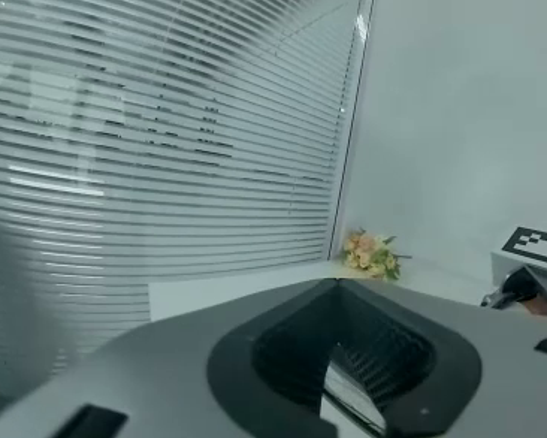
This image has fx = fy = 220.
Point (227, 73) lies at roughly 464 mm from the camera.
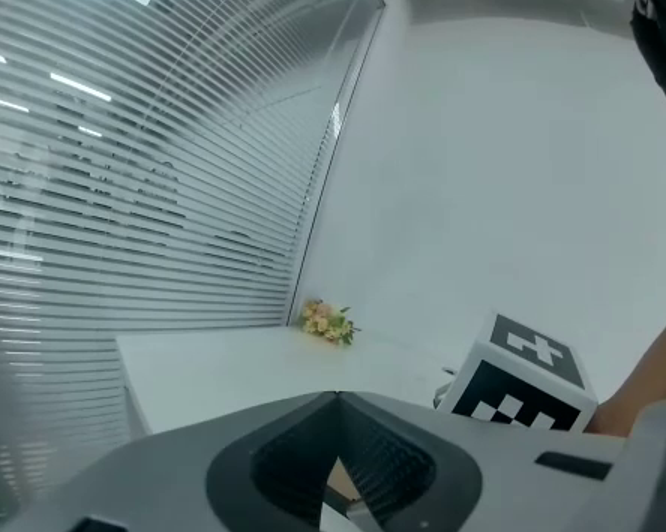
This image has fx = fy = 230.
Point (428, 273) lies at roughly 720 mm from the camera.
